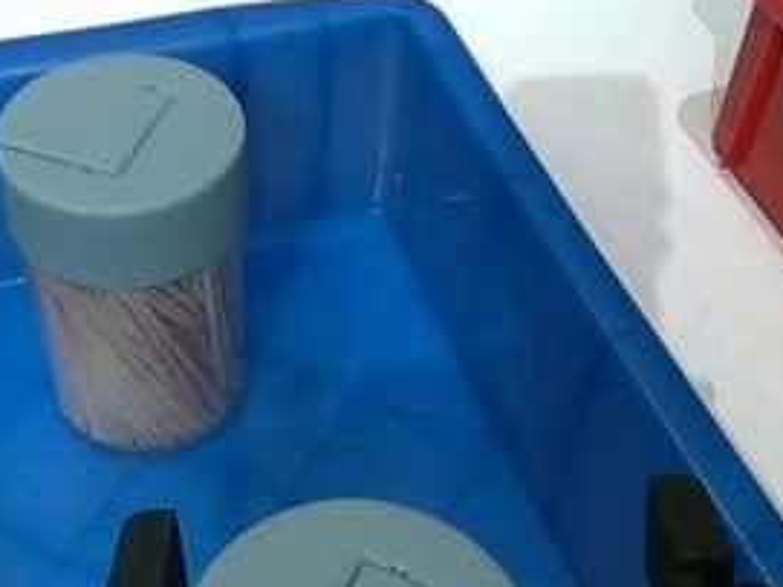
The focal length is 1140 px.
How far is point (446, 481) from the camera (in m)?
0.260
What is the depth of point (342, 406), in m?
0.272
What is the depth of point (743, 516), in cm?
18.3
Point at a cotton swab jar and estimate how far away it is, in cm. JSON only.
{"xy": [122, 151], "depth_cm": 21.3}
